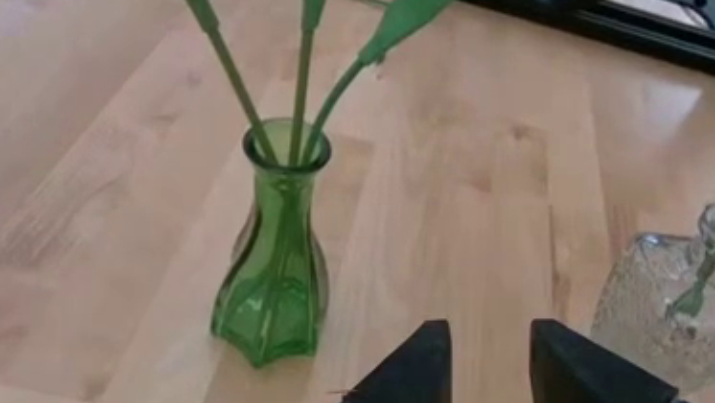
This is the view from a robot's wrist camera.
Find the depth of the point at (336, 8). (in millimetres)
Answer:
Depth: 629 mm.
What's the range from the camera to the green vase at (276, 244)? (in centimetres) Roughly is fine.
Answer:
The camera is 30 cm from the green vase at (276, 244).
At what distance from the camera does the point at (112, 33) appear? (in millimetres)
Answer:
It's about 532 mm away.
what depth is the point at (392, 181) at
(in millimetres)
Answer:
Roughly 459 mm.
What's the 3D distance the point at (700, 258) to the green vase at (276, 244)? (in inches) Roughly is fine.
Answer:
Roughly 8 in.
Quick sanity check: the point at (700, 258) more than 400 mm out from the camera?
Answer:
no
